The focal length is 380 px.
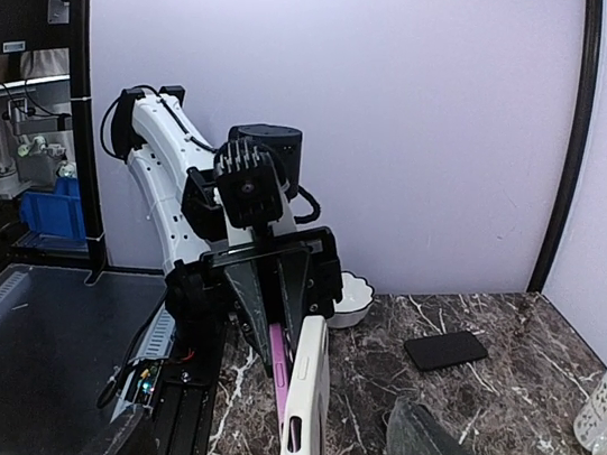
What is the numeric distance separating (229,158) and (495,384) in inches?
21.66

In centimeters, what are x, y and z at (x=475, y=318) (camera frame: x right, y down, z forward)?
(33.9, 17.7, 69.1)

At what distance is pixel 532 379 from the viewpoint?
53.2cm

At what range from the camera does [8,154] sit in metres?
0.967

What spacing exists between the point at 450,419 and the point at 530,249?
52.5 cm

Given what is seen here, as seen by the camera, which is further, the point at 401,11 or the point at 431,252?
the point at 431,252

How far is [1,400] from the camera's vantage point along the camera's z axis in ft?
1.250

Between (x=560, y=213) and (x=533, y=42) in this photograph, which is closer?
(x=533, y=42)

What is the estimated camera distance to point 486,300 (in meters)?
0.751

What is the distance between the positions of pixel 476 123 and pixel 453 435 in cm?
55.2

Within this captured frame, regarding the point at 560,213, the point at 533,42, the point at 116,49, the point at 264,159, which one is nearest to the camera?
the point at 264,159

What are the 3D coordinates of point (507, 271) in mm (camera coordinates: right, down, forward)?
(487, 103, 826)

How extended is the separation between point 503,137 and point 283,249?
2.095 ft

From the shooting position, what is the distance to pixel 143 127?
0.477 meters

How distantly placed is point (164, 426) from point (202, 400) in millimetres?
68

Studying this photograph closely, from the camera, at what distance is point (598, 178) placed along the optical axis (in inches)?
25.59

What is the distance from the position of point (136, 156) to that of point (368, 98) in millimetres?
403

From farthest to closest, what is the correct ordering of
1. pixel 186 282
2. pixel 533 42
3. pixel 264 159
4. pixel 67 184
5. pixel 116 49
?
pixel 67 184, pixel 533 42, pixel 116 49, pixel 186 282, pixel 264 159

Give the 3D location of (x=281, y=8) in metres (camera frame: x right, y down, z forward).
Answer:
(-0.032, -0.368, 0.574)

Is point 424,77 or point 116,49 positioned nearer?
point 116,49

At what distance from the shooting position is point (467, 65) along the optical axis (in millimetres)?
636

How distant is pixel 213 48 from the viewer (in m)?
0.592

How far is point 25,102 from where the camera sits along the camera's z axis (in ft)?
2.150
